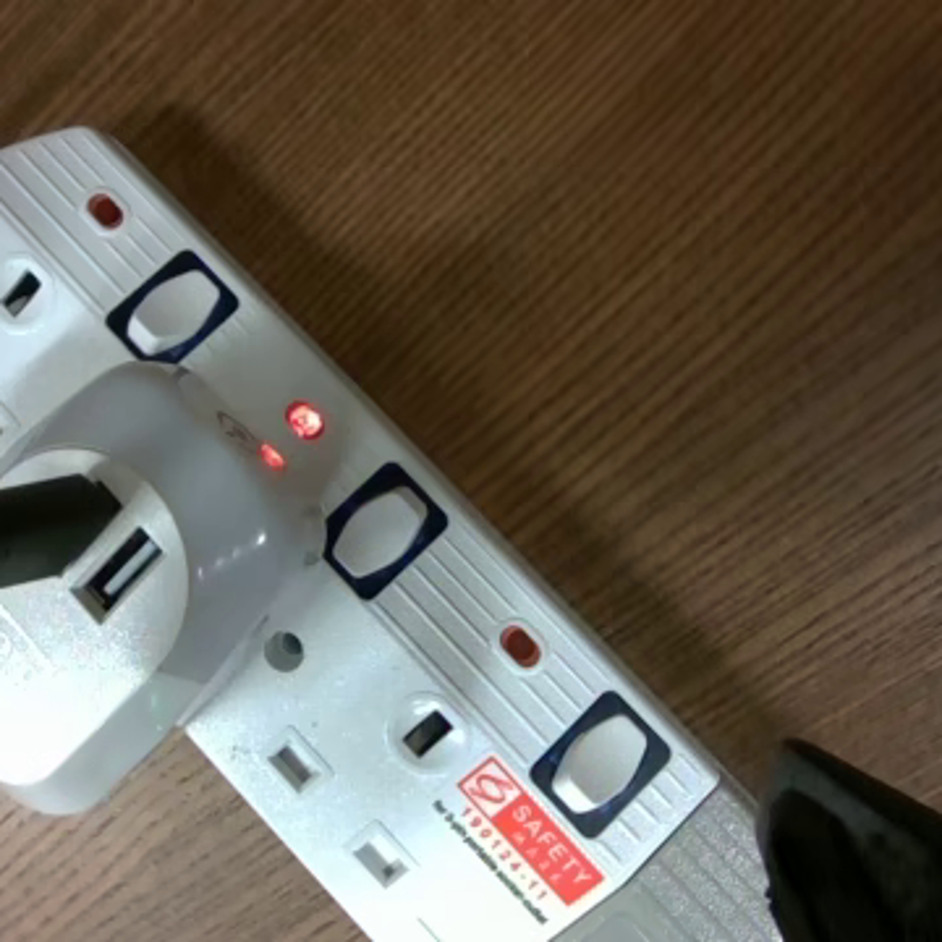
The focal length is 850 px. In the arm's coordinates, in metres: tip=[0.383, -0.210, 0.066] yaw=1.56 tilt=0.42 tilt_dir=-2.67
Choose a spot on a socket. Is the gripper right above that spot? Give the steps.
Socket: pixel (388, 603)
Going straight down, the gripper lands at: (415, 655)
Offset right in the image: about -0.005 m
Offset up in the image: about 0.009 m
Image right, in the arm's axes = (cos(yaw), sin(yaw)) = (cos(1.56), sin(1.56)) = (0.011, 1.000)
Image up, in the arm's axes = (-sin(yaw), cos(yaw)) = (-1.000, 0.011)
Move = offset right * image right + offset up * image up = -0.005 * (0.011, 1.000) + 0.009 * (-1.000, 0.011) = (-0.009, -0.005) m
Target = tip + move = (0.383, -0.210) + (-0.009, -0.005) = (0.374, -0.215) m
Distance to move = sqrt((-0.009)^2 + (-0.005)^2) = 0.010 m
Lined up (within 0.02 m)? 0.010 < 0.02, so yes
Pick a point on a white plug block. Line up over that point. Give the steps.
White plug block: pixel (87, 642)
Going straight down, the gripper lands at: (415, 655)
Offset right in the image: about -0.043 m
Offset up in the image: about 0.008 m
Image right, in the arm's axes = (cos(yaw), sin(yaw)) = (cos(1.56), sin(1.56)) = (0.011, 1.000)
Image up, in the arm's axes = (-sin(yaw), cos(yaw)) = (-1.000, 0.011)
Move = offset right * image right + offset up * image up = -0.043 * (0.011, 1.000) + 0.008 * (-1.000, 0.011) = (-0.008, -0.043) m
Target = tip + move = (0.383, -0.210) + (-0.008, -0.043) = (0.375, -0.253) m
Distance to move = sqrt((-0.008)^2 + (-0.043)^2) = 0.044 m
Lined up to begin with (within 0.02 m)? 0.044 >= 0.02, so no
